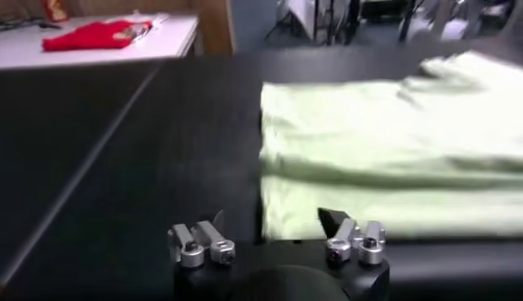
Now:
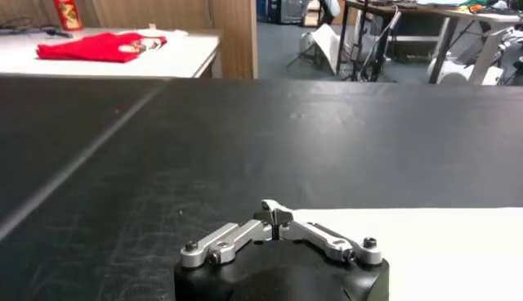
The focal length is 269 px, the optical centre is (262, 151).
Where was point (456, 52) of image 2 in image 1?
[427, 7]
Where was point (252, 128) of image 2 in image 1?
[234, 88]
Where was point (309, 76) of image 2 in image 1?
[287, 45]
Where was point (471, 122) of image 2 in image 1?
[391, 70]
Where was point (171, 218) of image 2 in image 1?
[188, 145]
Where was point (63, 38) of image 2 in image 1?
[54, 29]
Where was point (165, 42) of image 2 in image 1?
[151, 26]
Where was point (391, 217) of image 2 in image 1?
[322, 129]
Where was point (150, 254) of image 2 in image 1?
[181, 162]
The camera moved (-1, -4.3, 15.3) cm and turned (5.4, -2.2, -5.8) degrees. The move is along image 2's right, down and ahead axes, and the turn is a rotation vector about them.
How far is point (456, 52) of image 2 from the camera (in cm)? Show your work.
Same point in image 1: (427, 7)
Lens distortion: small
With the camera's turn undone = (427, 7) rotated by (-5.4, 2.2, 5.8) degrees = (447, 52)
Parallax in x = 447 - 456 = -9 px, too small to triangulate
Depth by eye ~ 297.0 cm
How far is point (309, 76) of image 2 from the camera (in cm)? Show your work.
Same point in image 1: (287, 45)
Lens distortion: small
With the camera's turn undone = (287, 45) rotated by (-5.4, 2.2, 5.8) degrees = (306, 76)
Parallax in x = 306 - 309 = -3 px, too small to triangulate
Depth by eye ~ 303.5 cm
